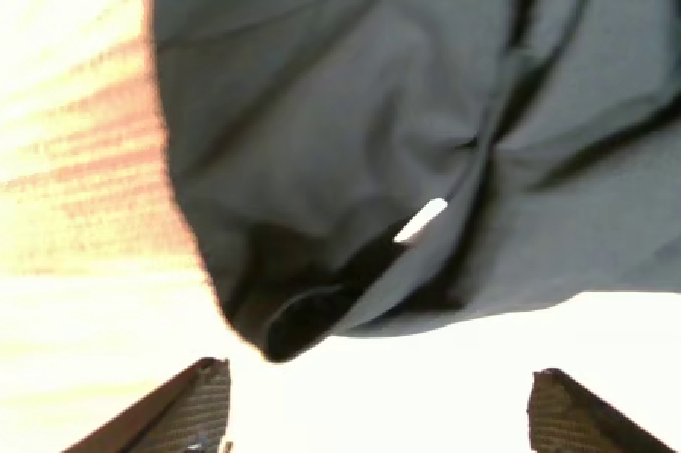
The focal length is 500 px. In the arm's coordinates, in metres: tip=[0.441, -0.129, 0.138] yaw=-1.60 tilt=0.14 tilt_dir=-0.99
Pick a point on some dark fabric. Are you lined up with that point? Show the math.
Dark fabric: at (596, 85)
Spot straight below the gripper: (347, 175)
Error right in the image ≈ 0.112 m
Error up in the image ≈ 0.038 m
Image right, in the arm's axes = (cos(yaw), sin(yaw)) = (cos(-1.60), sin(-1.60)) = (-0.029, -1.000)
Image up, in the arm's axes = (-sin(yaw), cos(yaw)) = (1.000, -0.029)
Move = error right * image right + error up * image up = 0.112 * (-0.029, -1.000) + 0.038 * (1.000, -0.029) = (0.035, -0.113) m
Goal = tip + move = (0.441, -0.129) + (0.035, -0.113) = (0.476, -0.242) m
Distance to move = sqrt(0.035^2 + (-0.113)^2) = 0.118 m
Lined up (within 0.02 m)? 0.118 >= 0.02, so no
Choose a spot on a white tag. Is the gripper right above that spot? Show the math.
White tag: at (437, 204)
Spot straight below the gripper: (347, 175)
Error right in the image ≈ 0.040 m
Error up in the image ≈ -0.014 m
Image right, in the arm's axes = (cos(yaw), sin(yaw)) = (cos(-1.60), sin(-1.60)) = (-0.029, -1.000)
Image up, in the arm's axes = (-sin(yaw), cos(yaw)) = (1.000, -0.029)
Move = error right * image right + error up * image up = 0.040 * (-0.029, -1.000) + (-0.014) * (1.000, -0.029) = (-0.015, -0.040) m
Goal = tip + move = (0.441, -0.129) + (-0.015, -0.040) = (0.426, -0.169) m
Distance to move = sqrt((-0.015)^2 + (-0.040)^2) = 0.043 m
Lined up (within 0.02 m)? 0.043 >= 0.02, so no
